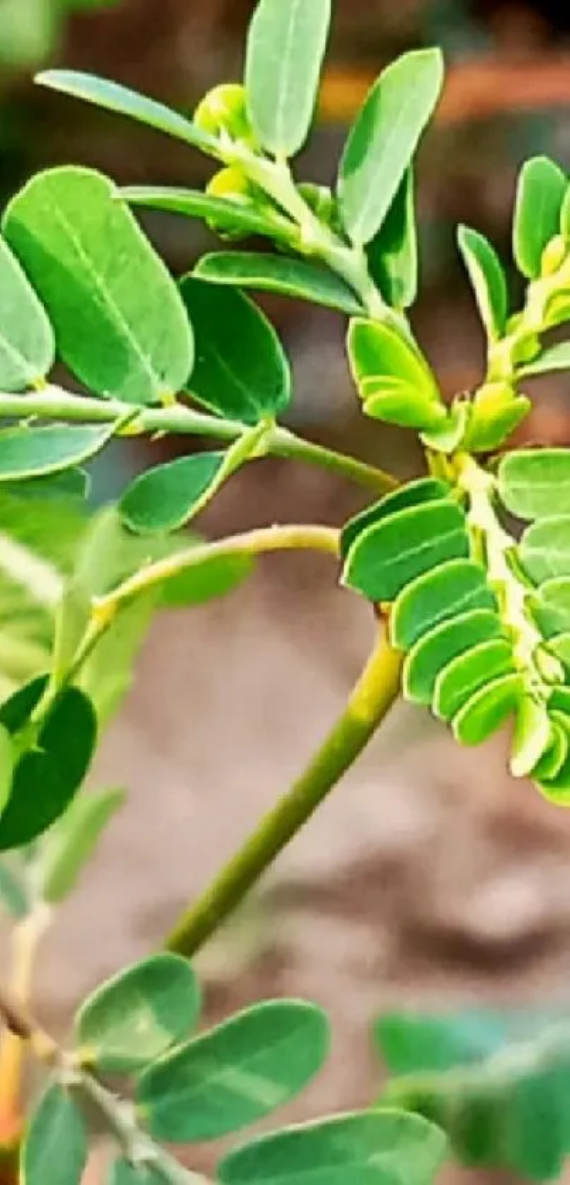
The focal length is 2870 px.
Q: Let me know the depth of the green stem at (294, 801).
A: 14 cm
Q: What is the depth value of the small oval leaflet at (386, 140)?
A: 13 cm
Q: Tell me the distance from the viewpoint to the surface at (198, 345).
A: 13 cm
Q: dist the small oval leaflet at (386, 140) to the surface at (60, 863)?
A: 6 cm
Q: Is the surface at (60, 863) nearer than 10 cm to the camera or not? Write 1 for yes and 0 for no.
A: 0
